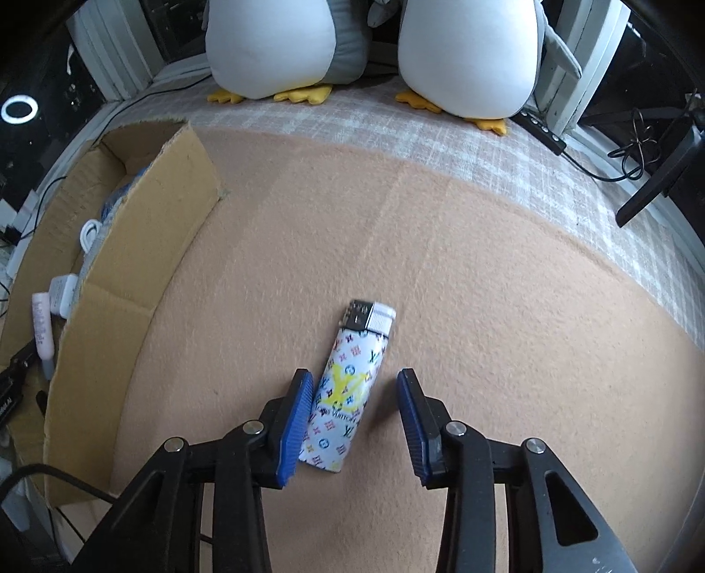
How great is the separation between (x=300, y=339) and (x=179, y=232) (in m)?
0.100

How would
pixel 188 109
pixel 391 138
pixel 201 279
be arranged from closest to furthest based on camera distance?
pixel 201 279 < pixel 391 138 < pixel 188 109

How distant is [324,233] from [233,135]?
0.479ft

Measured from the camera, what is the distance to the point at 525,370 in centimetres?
12.5

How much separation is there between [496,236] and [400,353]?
0.315 ft

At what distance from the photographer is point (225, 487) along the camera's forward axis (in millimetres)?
51

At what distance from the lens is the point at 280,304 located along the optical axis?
0.140 m

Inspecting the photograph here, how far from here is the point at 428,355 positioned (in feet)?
0.426

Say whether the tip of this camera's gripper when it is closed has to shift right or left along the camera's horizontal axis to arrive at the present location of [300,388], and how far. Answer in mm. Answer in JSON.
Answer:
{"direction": "left", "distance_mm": 22}

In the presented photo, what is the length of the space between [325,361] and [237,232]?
0.097m

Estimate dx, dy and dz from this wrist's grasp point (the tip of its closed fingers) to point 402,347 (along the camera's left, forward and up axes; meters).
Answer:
(-0.023, 0.002, 0.016)

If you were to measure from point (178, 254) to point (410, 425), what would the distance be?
15.8 centimetres

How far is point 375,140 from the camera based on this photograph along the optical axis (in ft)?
0.589

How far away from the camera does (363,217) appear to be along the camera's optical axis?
0.155 meters

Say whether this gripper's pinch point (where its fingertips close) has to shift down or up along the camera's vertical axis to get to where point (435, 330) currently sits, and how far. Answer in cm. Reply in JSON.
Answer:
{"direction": "up", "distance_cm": 2.4}

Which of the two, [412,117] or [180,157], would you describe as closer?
[180,157]

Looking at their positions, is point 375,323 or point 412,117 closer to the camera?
point 375,323

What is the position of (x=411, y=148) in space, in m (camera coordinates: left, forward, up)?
(-0.043, 0.176, 0.118)

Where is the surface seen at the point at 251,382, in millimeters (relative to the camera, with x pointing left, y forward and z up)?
(52, 128, -39)

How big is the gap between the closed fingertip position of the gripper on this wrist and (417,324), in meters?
0.042

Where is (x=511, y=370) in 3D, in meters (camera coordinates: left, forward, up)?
(-0.084, 0.126, -0.034)

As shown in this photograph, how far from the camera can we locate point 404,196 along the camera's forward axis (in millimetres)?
159

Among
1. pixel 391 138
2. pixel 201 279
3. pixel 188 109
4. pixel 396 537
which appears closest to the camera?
pixel 396 537

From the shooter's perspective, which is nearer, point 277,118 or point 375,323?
point 375,323

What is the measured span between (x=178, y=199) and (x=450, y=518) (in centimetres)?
18.3

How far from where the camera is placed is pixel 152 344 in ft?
0.439

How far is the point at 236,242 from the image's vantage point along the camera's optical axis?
15.2 centimetres
